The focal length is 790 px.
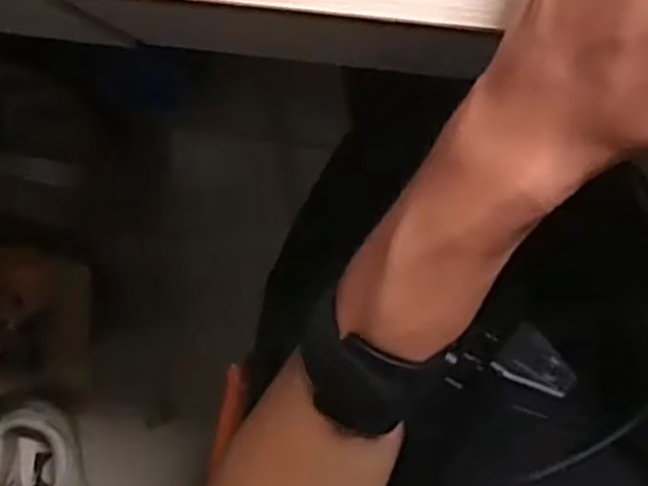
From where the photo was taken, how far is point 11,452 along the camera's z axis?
98.3cm

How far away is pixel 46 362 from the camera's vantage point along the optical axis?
0.884 m

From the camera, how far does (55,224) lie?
845 mm

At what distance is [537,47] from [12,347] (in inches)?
31.26

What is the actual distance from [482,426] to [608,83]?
24.5 centimetres

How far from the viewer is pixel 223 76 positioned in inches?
38.33

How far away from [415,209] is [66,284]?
2.238ft

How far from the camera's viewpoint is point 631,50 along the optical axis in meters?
0.204

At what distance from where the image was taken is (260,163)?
40.98 inches

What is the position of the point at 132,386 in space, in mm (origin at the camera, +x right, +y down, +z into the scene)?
(-261, 195, 1057)

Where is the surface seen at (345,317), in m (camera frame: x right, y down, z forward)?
(0.008, 0.027, 0.283)

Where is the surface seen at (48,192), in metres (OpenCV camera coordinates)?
(-0.296, -0.054, 0.839)

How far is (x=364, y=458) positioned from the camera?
30.7 cm

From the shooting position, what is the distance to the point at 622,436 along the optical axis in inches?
15.95

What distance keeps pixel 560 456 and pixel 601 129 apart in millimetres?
238

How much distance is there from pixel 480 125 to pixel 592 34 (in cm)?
4.2

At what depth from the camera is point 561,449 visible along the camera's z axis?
1.332ft
